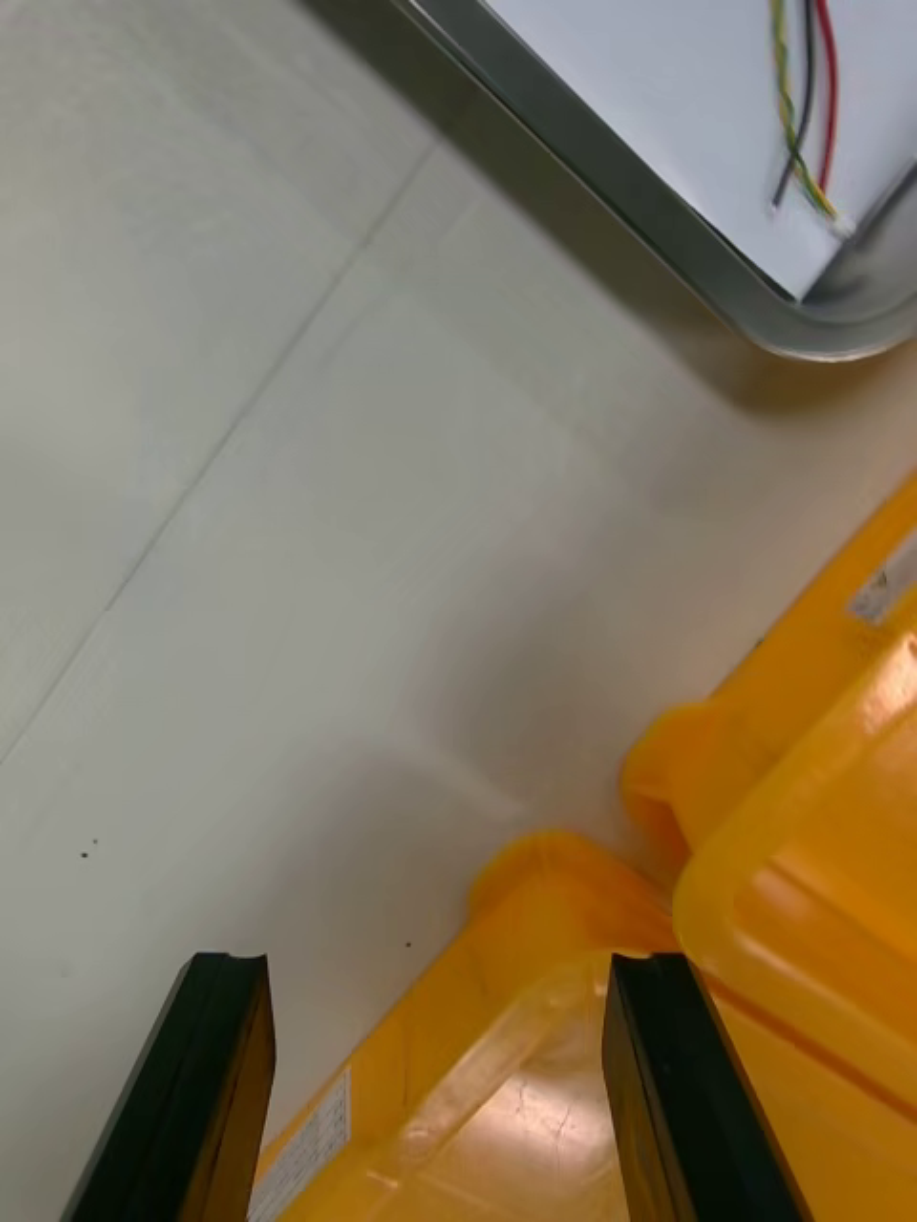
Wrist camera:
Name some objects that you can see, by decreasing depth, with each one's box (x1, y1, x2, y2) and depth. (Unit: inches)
- yellow plastic bin: [674, 634, 917, 1115], 9.9 in
- white paper sheet: [248, 1065, 352, 1222], 9.5 in
- yellow plastic bin: [621, 477, 917, 871], 8.6 in
- metal tray: [395, 0, 917, 361], 7.7 in
- white paper sheet: [489, 0, 917, 296], 7.6 in
- yellow plastic bin: [250, 832, 917, 1222], 7.4 in

